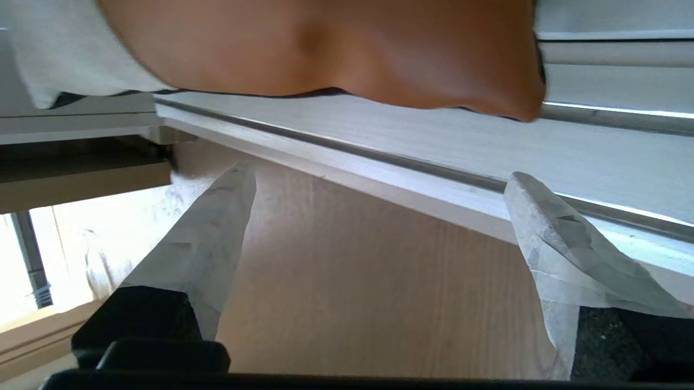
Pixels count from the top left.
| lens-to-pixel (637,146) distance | 0.14 m |
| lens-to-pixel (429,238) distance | 0.31 m |
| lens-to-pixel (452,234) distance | 0.29 m |
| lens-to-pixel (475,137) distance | 0.18 m |
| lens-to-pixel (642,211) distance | 0.15 m |
